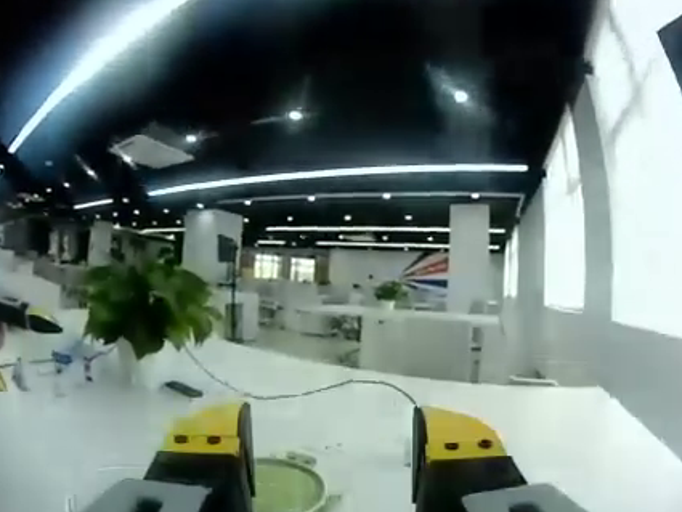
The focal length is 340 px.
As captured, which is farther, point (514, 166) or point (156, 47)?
point (514, 166)

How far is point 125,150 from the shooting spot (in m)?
3.524

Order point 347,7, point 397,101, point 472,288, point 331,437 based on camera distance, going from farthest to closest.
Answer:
point 472,288, point 397,101, point 347,7, point 331,437

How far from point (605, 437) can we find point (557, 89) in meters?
2.988

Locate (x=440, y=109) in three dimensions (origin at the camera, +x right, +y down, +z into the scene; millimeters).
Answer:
(987, -1451, 3059)

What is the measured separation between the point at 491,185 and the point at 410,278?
6.326 ft

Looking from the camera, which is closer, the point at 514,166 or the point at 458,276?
the point at 514,166

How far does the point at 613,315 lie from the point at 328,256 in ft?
13.655

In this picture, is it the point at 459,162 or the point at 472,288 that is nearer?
the point at 459,162

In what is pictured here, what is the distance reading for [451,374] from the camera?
5.013 ft

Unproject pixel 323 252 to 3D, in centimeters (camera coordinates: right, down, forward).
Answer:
(-27.1, -4.9, 525.6)

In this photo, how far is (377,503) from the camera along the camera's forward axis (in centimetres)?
37.7

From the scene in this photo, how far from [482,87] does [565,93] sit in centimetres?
81.0

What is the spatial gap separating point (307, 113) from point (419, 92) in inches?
47.71

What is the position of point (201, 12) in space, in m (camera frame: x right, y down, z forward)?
(-1.098, -1.886, 1.971)

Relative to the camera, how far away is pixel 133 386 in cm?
66.4

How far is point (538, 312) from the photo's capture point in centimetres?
364.2

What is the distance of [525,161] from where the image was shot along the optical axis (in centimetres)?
369.2

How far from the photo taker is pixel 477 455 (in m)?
0.074

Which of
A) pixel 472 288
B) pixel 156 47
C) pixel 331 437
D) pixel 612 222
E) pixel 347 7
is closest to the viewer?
pixel 331 437

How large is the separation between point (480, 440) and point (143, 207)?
20.642ft

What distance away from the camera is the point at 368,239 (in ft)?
17.371

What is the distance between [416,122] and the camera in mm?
3338
